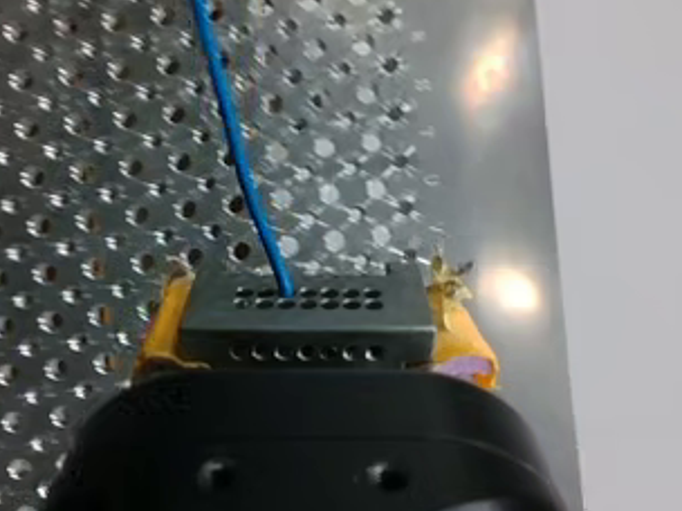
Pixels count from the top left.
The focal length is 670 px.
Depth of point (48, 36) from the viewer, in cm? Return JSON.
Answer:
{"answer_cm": 27.2}
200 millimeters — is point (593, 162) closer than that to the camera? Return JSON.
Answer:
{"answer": false}
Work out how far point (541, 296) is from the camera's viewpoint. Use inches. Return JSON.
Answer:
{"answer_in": 11.3}
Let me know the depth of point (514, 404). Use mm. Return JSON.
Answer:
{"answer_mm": 287}
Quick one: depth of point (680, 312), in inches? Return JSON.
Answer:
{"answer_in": 11.7}
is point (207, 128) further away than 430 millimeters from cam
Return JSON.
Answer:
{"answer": false}
